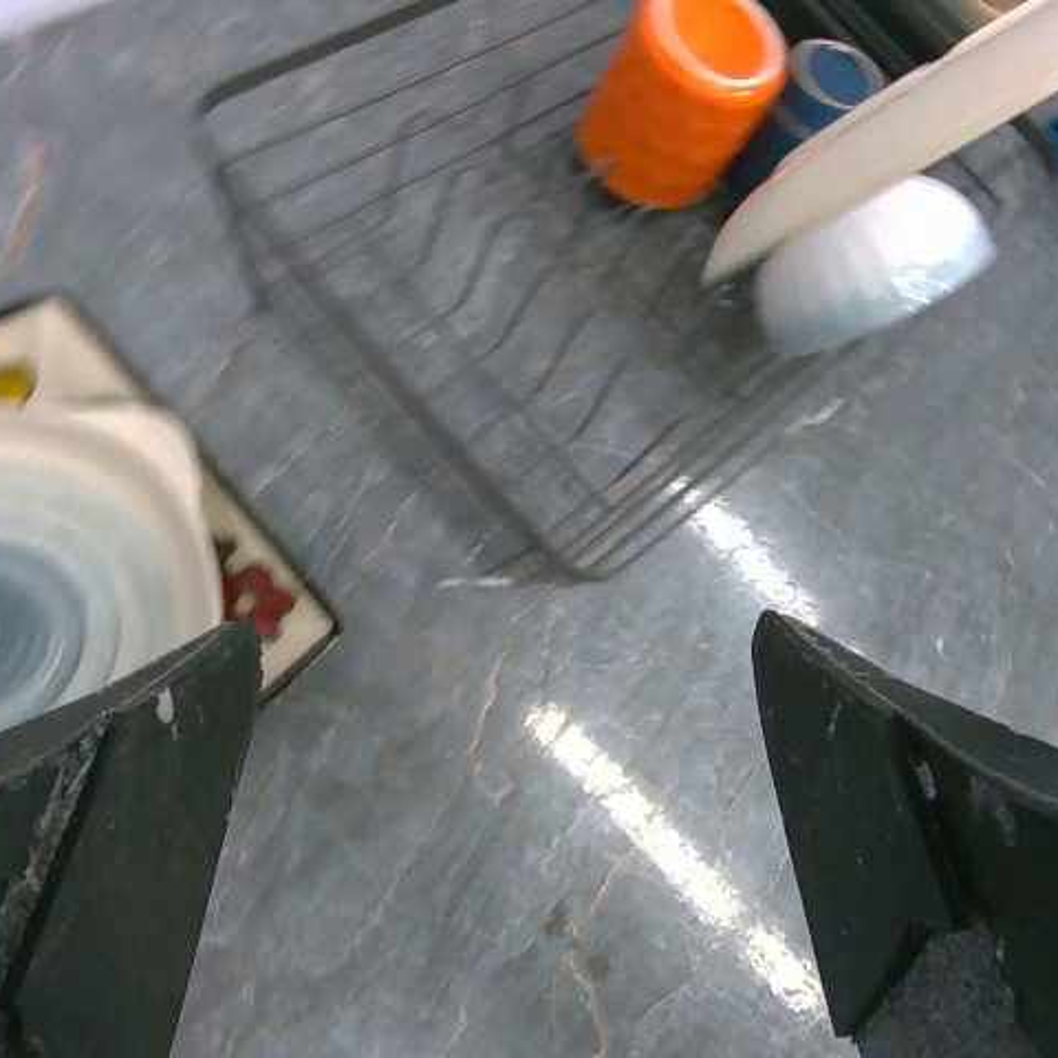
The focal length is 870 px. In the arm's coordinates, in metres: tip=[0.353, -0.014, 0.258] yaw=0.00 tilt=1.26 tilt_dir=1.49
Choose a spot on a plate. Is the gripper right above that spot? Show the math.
Plate: at (1, 560)
Going straight down, the gripper lands at: (383, 778)
Offset right in the picture ≈ -0.159 m
Offset up in the picture ≈ 0.078 m
Picture right, in the arm's axes = (cos(yaw), sin(yaw)) = (cos(0.00), sin(0.00)) = (1.000, 0.000)
Picture up, in the arm's axes = (-sin(yaw), cos(yaw)) = (0.000, 1.000)
Move = offset right * picture right + offset up * picture up = -0.159 * (1.000, 0.000) + 0.078 * (0.000, 1.000) = (-0.159, 0.078) m
Target = tip + move = (0.353, -0.014) + (-0.159, 0.078) = (0.194, 0.064) m
Distance to move = sqrt((-0.159)^2 + 0.078^2) = 0.177 m
Lined up (within 0.02 m)? 0.177 >= 0.02, so no
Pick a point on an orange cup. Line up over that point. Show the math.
Orange cup: at (695, 76)
Going straight down, the gripper lands at: (383, 778)
Offset right in the picture ≈ 0.128 m
Offset up in the picture ≈ 0.329 m
Picture right, in the arm's axes = (cos(yaw), sin(yaw)) = (cos(0.00), sin(0.00)) = (1.000, 0.000)
Picture up, in the arm's axes = (-sin(yaw), cos(yaw)) = (0.000, 1.000)
Move = offset right * picture right + offset up * picture up = 0.128 * (1.000, 0.000) + 0.329 * (0.000, 1.000) = (0.128, 0.329) m
Target = tip + move = (0.353, -0.014) + (0.128, 0.329) = (0.481, 0.315) m
Distance to move = sqrt(0.128^2 + 0.329^2) = 0.353 m
Lined up before moving (within 0.02 m)? 0.353 >= 0.02, so no
